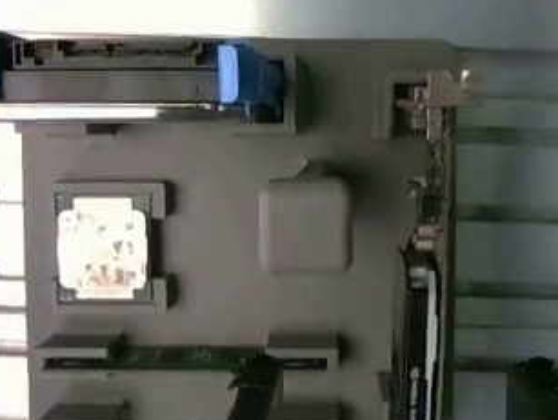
**From the camera, how far is the gpu at (417, 319)? I need it in m.**
0.29 metres.

**From the camera, how far is the surface at (33, 59)? I need it in m.**
0.22 metres.

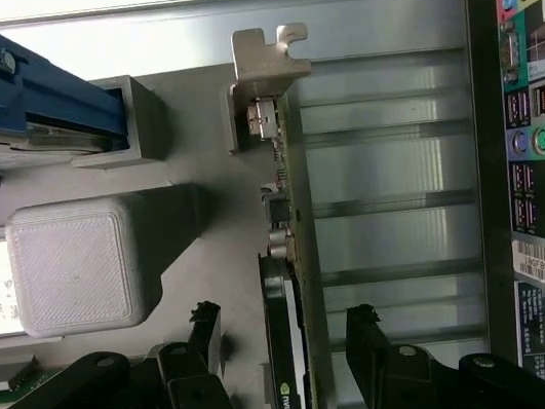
**From the camera, how far is the surface at (118, 122)? I need it in m.**
0.18 metres.

**From the camera, how far is the gpu at (288, 365)? I need it in m.**
0.16 metres.

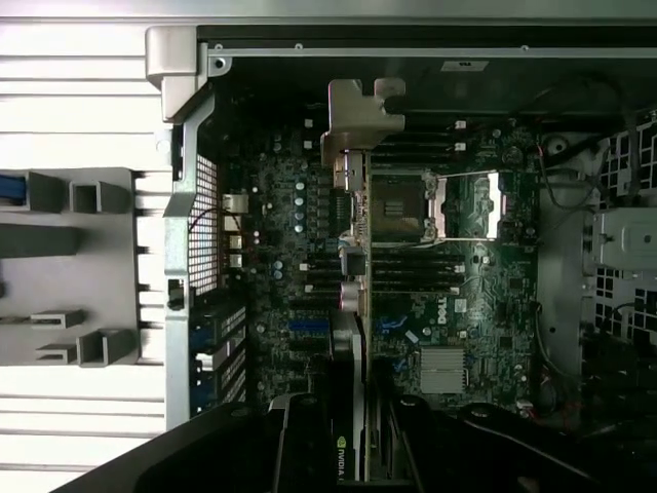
**From the camera, how far is the gpu at (351, 340)? I need it in m.**
0.14 metres.

**From the camera, how far is the surface at (331, 78)? I need it in m.**
0.30 metres.

